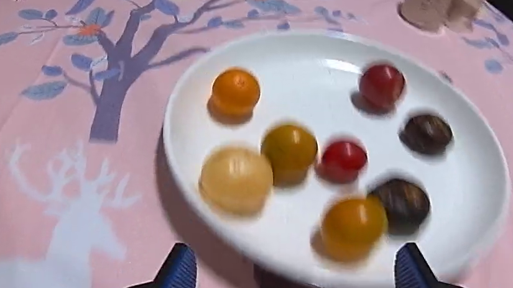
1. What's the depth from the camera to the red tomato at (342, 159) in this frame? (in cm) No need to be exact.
25
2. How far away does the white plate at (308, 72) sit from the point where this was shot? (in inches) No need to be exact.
14
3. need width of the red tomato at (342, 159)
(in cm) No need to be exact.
3
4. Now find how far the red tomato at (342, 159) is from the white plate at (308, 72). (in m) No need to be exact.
0.12
